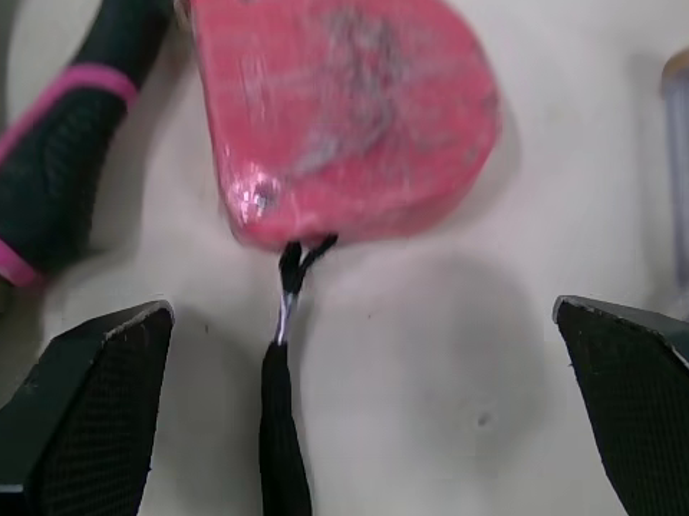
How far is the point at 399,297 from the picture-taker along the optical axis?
12.1 centimetres

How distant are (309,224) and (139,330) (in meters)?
0.034

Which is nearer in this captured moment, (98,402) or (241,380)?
(98,402)

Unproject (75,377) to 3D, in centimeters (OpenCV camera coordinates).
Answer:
(-3.1, 1.4, 6.4)

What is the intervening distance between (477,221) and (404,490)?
2.36 inches

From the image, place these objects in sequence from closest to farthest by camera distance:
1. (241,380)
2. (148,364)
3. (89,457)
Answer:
(89,457) → (148,364) → (241,380)

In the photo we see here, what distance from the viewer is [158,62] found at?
4.89 inches

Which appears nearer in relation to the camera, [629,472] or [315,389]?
[629,472]

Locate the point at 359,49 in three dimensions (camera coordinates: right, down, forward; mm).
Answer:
(3, -40, 109)

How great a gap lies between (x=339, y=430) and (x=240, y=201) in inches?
1.91

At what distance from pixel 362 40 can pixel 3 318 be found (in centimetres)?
8.7

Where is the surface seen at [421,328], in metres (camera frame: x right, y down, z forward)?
(0.016, 0.015, 0.119)

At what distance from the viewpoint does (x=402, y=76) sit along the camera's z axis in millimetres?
109

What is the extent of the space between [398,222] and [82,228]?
58mm

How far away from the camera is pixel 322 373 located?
113 millimetres

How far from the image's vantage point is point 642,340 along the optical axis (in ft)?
0.251

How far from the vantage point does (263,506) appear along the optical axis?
99 mm

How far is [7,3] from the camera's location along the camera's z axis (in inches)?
4.73

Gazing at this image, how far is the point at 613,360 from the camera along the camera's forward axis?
0.084 meters

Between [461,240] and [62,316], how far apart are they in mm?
84

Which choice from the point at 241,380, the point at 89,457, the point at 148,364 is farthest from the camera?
the point at 241,380

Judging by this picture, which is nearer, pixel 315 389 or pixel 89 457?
pixel 89 457

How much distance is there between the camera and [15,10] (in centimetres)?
12.0
